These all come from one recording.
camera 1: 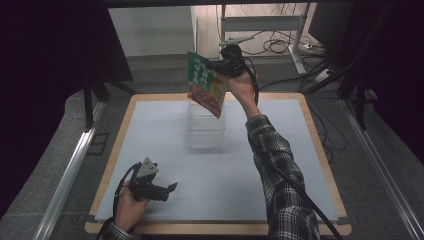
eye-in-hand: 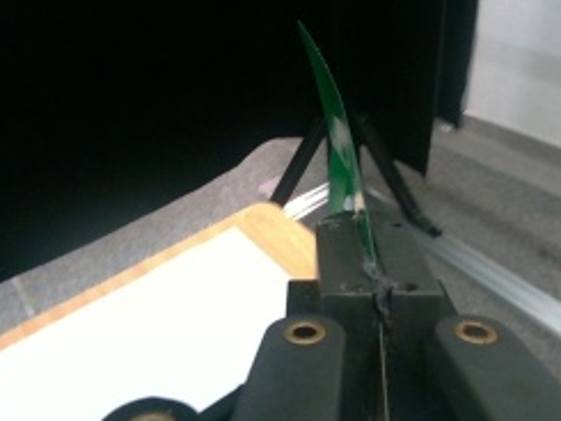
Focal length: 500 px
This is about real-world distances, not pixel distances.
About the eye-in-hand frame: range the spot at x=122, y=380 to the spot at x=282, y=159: 146.3 centimeters
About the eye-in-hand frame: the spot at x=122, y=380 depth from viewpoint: 40.2 centimeters
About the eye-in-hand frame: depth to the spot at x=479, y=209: 148.5 centimeters
